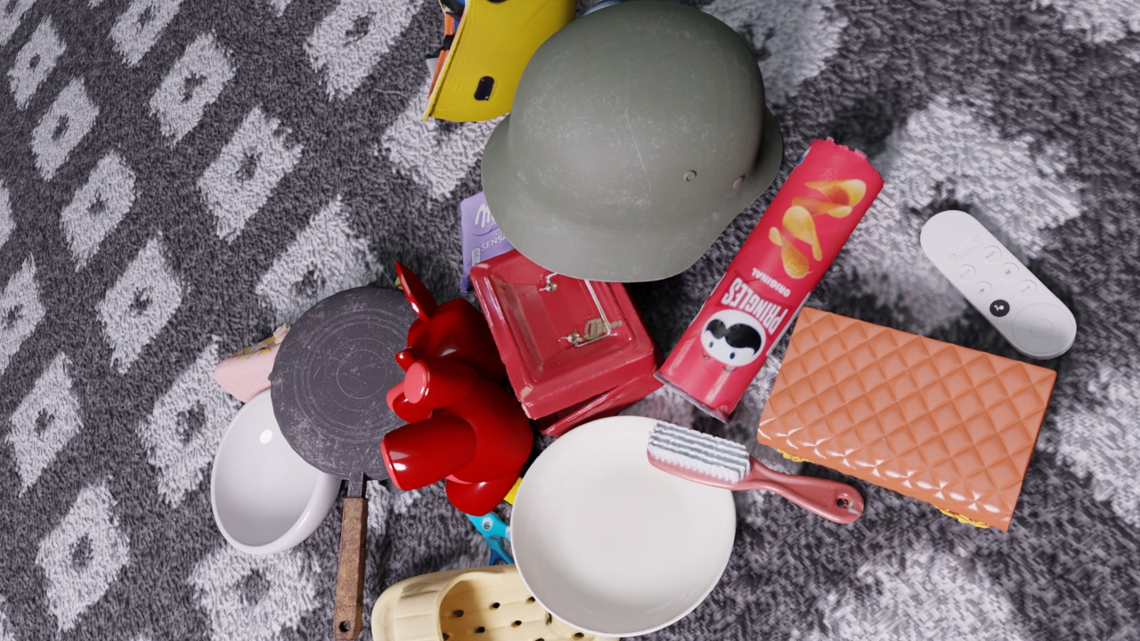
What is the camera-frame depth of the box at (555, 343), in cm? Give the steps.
Opposite edges: (513, 249), (583, 423)
Physical size across the view ≈ 17.0 cm
Size in pixels = √((583 - 513)² + (423 - 249)²) = 188 px
Focal length ≈ 820 px
Depth = focal length × physical size / size in pixels = 820 × 17.0 / 188 = 74.1 cm
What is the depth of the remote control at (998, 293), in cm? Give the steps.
Opposite edges: (930, 217), (1065, 351)
Physical size across the view ≈ 14.0 cm
Size in pixels = √((1065 - 930)² + (351 - 217)²) = 190 px
Depth = focal length × physical size / size in pixels = 820 × 14.0 / 190 = 60.4 cm
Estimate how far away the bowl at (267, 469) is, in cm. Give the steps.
Opposite edges: (229, 424), (314, 531)
Physical size across the view ≈ 14.8 cm
Size in pixels = √((314 - 229)² + (531 - 424)²) = 137 px
Depth = focal length × physical size / size in pixels = 820 × 14.8 / 137 = 88.6 cm
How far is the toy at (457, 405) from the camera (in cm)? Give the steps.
Opposite edges: (398, 263), (482, 515)
Physical size across the view ≈ 23.7 cm
Size in pixels = √((482 - 398)² + (515 - 263)²) = 266 px
Depth = focal length × physical size / size in pixels = 820 × 23.7 / 266 = 73.1 cm
